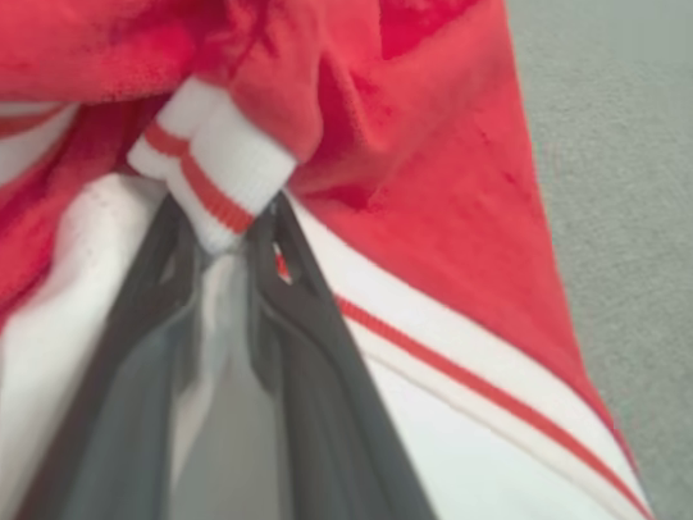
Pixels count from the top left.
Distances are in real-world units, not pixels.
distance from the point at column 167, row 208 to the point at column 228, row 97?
2.1 centimetres
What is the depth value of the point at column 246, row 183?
8.9 centimetres
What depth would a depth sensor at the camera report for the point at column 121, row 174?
9.5 centimetres
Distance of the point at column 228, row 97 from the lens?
8.4 centimetres
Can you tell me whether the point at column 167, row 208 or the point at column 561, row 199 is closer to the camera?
The point at column 167, row 208
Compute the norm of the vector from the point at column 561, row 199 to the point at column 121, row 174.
15.9 centimetres
